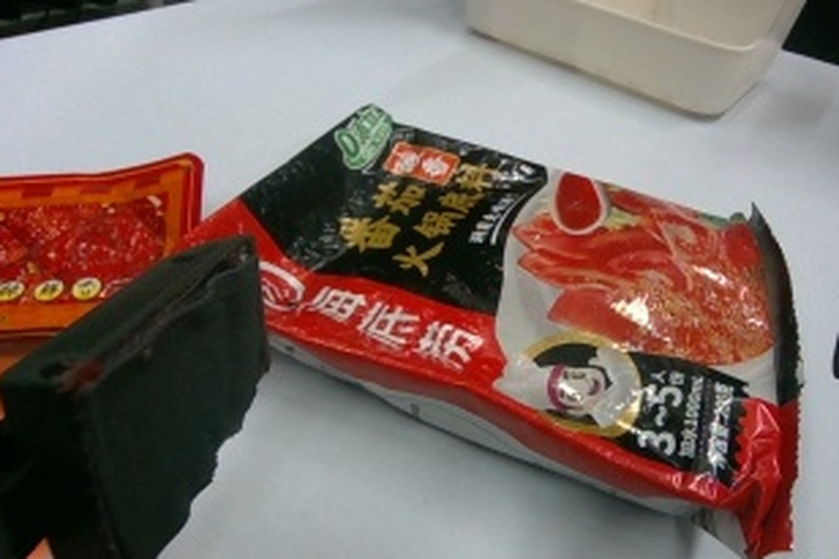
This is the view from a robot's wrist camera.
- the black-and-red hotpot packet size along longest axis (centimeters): 19.5
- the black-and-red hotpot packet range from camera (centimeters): 19.1
